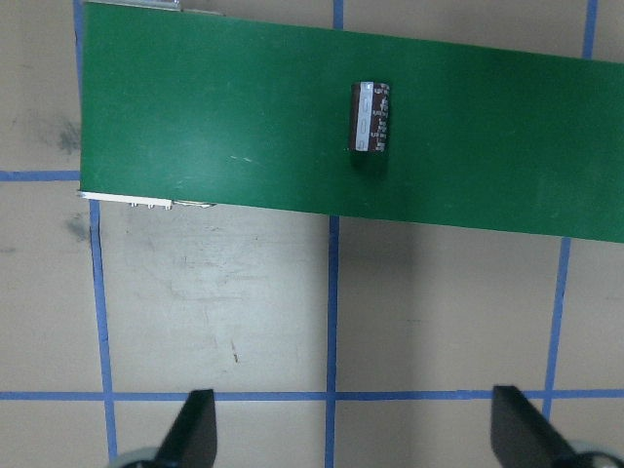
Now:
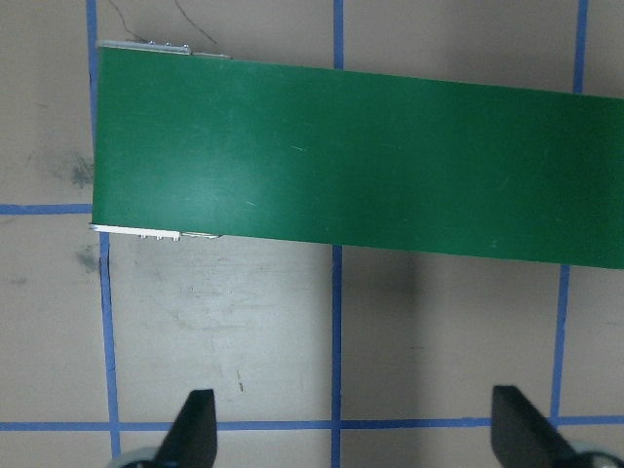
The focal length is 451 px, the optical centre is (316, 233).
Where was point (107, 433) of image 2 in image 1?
[101, 402]
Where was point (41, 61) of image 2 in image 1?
[23, 18]
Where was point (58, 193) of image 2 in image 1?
[45, 159]
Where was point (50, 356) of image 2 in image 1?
[41, 326]
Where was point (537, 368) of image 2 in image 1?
[534, 341]
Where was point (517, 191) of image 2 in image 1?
[521, 162]
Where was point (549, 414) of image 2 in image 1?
[543, 388]
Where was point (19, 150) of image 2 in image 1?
[3, 113]
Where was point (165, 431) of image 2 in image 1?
[159, 401]
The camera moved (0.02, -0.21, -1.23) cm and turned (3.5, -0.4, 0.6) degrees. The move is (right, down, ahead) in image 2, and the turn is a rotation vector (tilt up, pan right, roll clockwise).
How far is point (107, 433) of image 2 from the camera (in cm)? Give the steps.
In image 1: (101, 402)
Lens distortion: small
Without the rotation = (101, 402) rotated by (-3.5, 0.4, -0.6) degrees = (101, 436)
Parallax in x = 101 − 107 = -6 px, too small to triangulate
Estimated depth ≈ 49.4 cm
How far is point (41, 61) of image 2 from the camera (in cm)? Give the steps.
In image 1: (23, 18)
Lens distortion: small
Without the rotation = (23, 18) rotated by (-3.5, 0.4, -0.6) degrees = (33, 55)
Parallax in x = 33 − 41 = -8 px, too small to triangulate
Estimated depth ≈ 44.8 cm
